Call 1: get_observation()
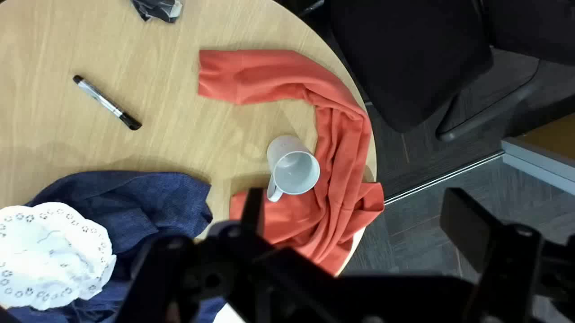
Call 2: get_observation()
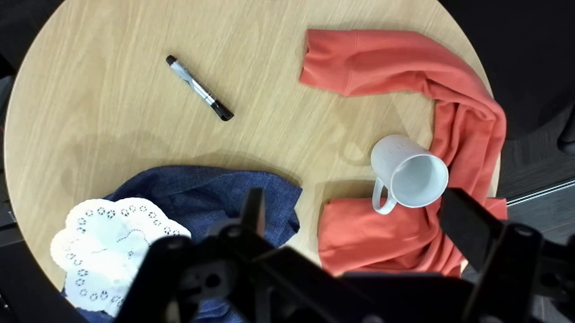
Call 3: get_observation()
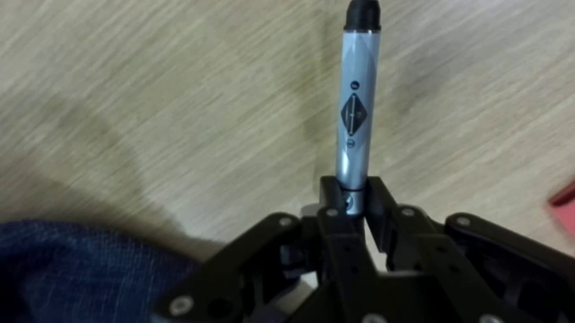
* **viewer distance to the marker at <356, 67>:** 137 mm
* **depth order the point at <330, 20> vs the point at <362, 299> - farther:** the point at <330, 20>
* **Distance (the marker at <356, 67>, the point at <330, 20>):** 55 mm
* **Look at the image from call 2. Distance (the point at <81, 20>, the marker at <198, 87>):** 204 mm
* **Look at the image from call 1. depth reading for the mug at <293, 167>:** 696 mm
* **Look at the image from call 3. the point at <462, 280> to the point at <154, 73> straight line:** 177 mm
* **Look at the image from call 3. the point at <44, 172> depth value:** 207 mm
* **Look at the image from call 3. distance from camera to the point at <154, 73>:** 186 mm
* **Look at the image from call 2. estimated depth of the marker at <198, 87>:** 541 mm
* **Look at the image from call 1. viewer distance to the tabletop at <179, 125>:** 681 mm
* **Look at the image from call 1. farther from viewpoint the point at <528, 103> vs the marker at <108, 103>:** the point at <528, 103>
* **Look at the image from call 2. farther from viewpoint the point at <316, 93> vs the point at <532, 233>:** the point at <316, 93>
